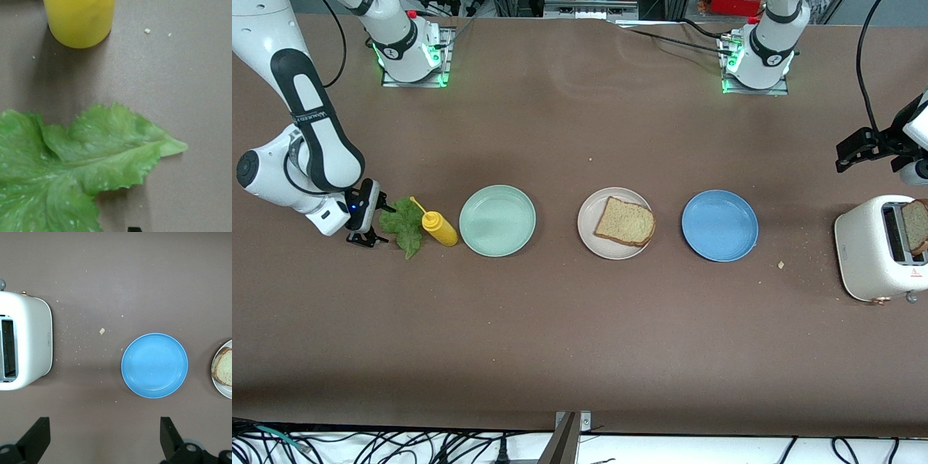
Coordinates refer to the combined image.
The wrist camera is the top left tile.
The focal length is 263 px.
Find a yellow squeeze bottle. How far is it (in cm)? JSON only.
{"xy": [78, 7], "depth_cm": 14.1}
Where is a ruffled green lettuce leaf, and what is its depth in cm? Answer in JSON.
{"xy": [38, 180], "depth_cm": 16.5}
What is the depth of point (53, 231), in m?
0.158
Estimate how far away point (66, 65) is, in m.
0.192
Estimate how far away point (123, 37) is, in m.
0.194
